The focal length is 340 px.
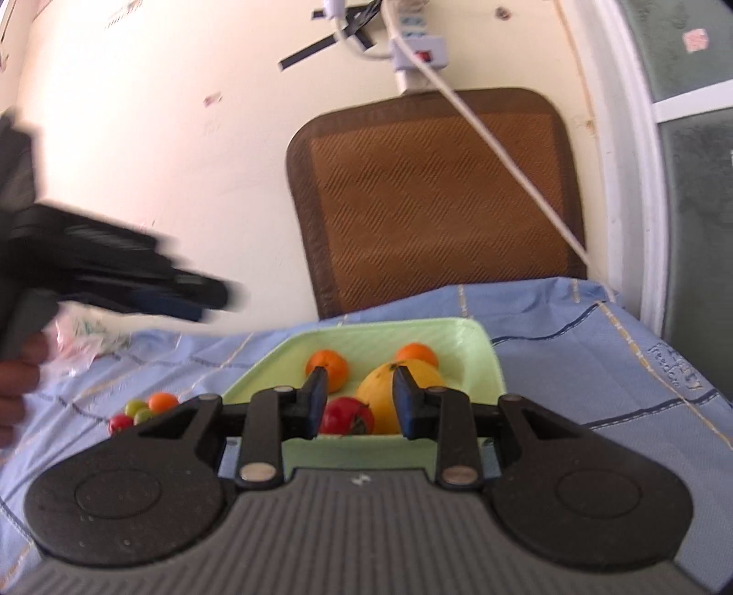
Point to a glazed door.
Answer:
(692, 184)

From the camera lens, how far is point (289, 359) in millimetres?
294

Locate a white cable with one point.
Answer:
(495,141)

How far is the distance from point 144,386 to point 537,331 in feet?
1.55

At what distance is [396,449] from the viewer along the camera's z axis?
145mm

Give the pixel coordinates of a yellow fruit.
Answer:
(384, 395)

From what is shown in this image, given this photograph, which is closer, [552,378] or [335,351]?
[552,378]

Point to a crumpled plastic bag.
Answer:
(86, 334)

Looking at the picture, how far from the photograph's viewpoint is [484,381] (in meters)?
0.20

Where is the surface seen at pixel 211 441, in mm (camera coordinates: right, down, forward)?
(-36, 36, 72)

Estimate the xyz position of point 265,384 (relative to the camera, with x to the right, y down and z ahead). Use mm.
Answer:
(-73, 70, 252)

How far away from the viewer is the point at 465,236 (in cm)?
41.4

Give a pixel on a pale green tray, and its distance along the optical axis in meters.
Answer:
(477, 341), 0.248 meters

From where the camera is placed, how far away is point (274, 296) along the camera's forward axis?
0.50 metres

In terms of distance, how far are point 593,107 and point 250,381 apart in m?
0.53

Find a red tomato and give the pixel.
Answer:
(347, 413)

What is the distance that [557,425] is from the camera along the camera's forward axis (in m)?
0.07

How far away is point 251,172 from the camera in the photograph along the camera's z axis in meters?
0.46

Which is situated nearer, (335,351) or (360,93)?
(335,351)

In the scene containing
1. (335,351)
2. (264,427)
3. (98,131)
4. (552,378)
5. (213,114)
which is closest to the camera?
(264,427)

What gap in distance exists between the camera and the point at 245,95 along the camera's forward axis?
0.43 m

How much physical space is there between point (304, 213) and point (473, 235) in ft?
0.72

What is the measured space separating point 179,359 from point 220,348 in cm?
6.6
